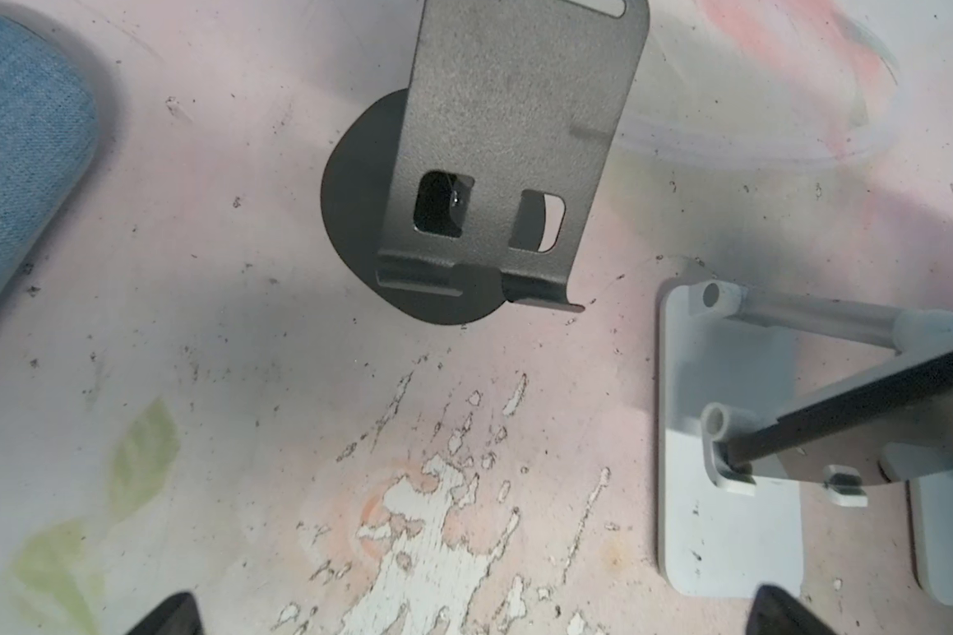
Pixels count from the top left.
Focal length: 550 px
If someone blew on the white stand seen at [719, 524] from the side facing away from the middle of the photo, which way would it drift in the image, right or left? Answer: left
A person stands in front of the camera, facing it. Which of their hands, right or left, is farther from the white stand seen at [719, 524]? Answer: right
